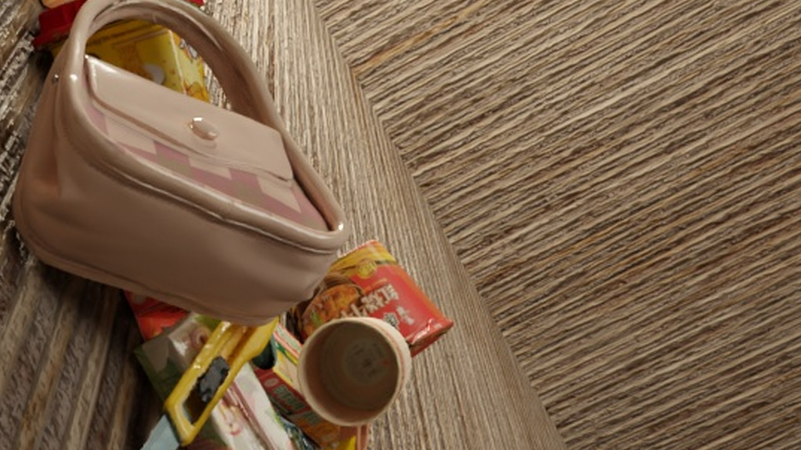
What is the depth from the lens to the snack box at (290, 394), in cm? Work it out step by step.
Edge pixels: (275, 325), (342, 440)
Actual span parallel to the image plane ≈ 10.9 cm
Span in the image = sqrt((342 - 275)^2 + (440 - 325)^2) = 133 px
Focal length ≈ 1370 px
Distance from the camera = focal length * actual span / span in the image = 1370 * 10.9 / 133 = 112.3 cm
